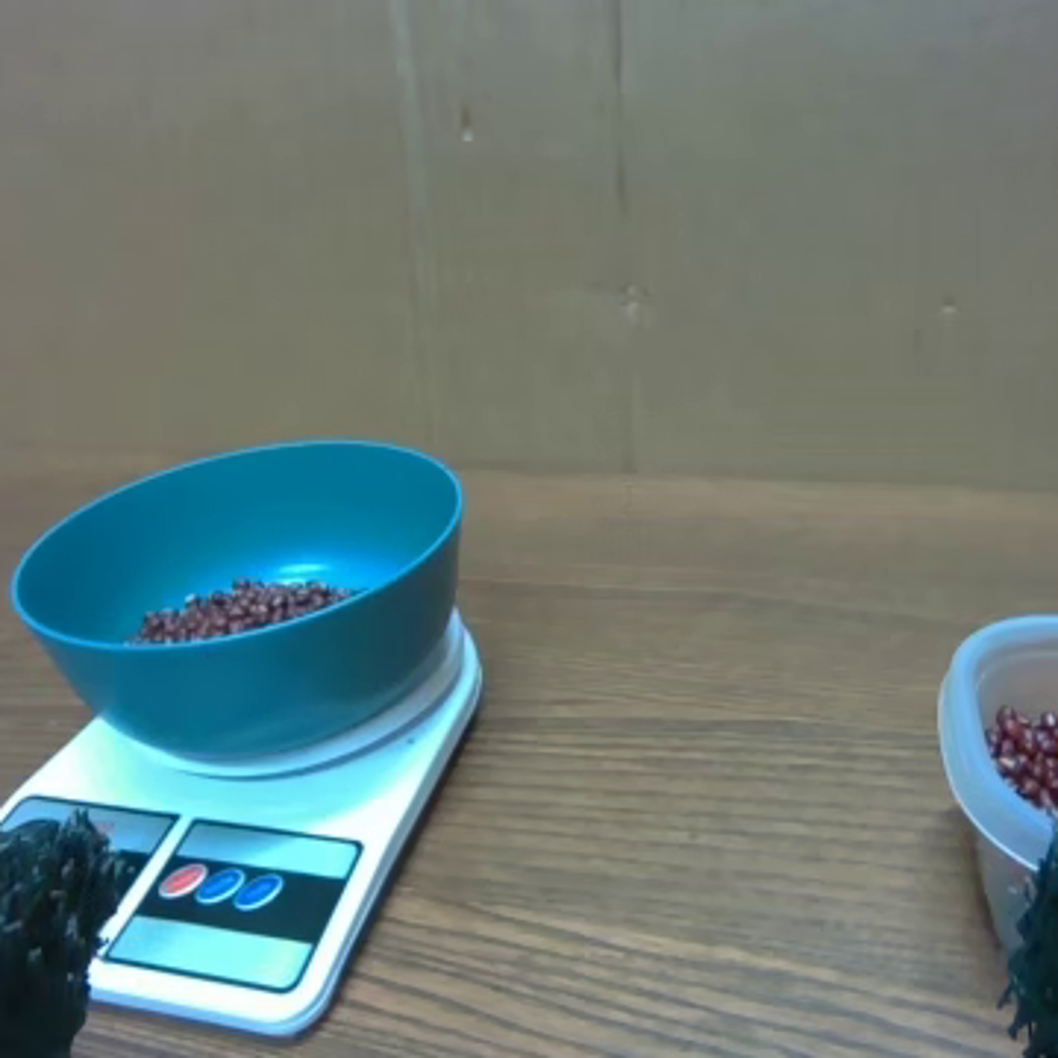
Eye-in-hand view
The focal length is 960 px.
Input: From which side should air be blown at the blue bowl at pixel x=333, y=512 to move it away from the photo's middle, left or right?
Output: right
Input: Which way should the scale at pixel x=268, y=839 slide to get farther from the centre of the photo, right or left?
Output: left
